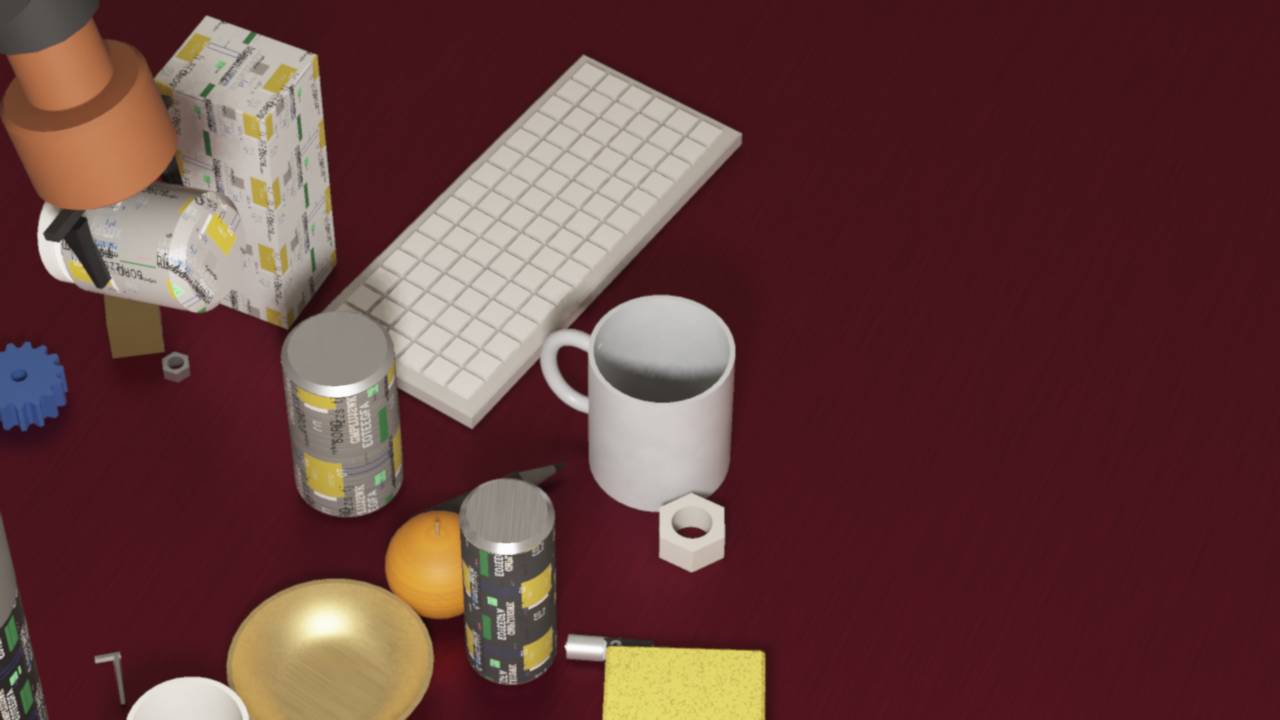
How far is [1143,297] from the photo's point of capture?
2057mm

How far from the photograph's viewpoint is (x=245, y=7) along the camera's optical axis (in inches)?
87.51

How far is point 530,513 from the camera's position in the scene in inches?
69.67

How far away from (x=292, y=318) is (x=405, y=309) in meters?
0.073

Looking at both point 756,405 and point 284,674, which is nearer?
point 284,674

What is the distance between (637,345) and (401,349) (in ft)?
0.515

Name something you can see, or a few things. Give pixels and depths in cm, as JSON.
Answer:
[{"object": "can", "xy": [509, 580], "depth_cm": 177.5}, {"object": "gear", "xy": [30, 386], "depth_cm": 197.2}]

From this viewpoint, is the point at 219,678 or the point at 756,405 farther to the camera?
the point at 756,405

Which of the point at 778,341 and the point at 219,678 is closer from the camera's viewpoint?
the point at 219,678

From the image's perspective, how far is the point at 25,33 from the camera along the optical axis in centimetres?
156.7

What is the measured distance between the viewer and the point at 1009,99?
7.126 feet

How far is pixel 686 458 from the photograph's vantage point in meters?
1.905

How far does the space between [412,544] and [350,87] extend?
0.439 m

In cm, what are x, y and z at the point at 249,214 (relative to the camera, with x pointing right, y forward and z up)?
(-24.0, 196.1, 8.9)

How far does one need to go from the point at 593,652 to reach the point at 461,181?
38.5cm

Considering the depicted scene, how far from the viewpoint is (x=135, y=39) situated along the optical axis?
220.1 centimetres

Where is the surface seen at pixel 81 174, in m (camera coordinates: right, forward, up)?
(-0.283, 1.619, 0.094)

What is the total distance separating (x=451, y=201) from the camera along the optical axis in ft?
6.831
